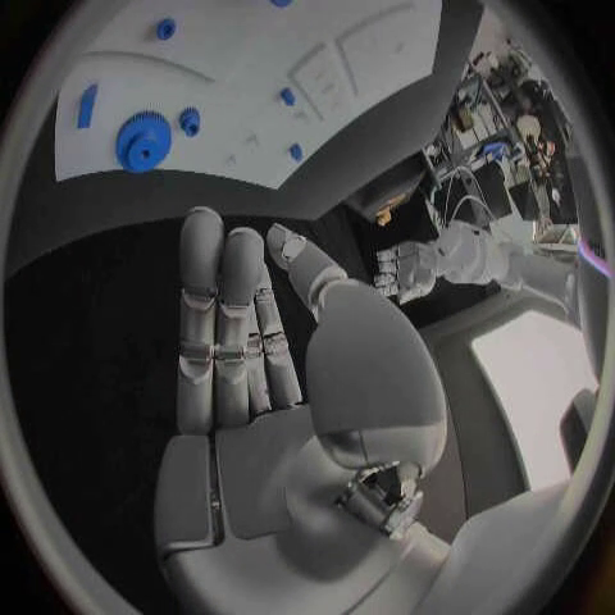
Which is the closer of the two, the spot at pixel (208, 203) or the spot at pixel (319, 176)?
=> spot at pixel (208, 203)
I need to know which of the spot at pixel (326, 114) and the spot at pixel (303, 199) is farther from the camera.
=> spot at pixel (303, 199)
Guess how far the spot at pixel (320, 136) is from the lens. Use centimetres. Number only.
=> 25.7
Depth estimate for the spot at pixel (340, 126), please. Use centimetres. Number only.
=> 24.7
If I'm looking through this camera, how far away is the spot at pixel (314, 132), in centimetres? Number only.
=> 24.1
